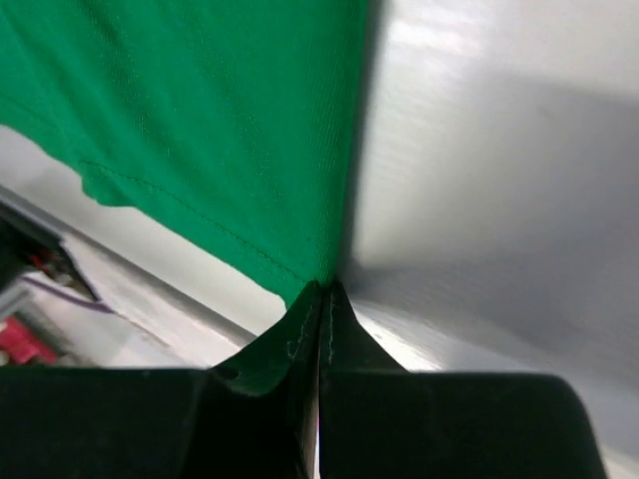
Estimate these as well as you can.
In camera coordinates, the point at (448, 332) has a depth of 0.129 meters.
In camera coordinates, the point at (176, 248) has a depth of 0.212 meters.
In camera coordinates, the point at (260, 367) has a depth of 0.079 meters.
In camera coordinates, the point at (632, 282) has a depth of 0.082 meters.
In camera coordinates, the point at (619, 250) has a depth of 0.079 meters.
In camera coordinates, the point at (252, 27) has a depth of 0.094 meters.
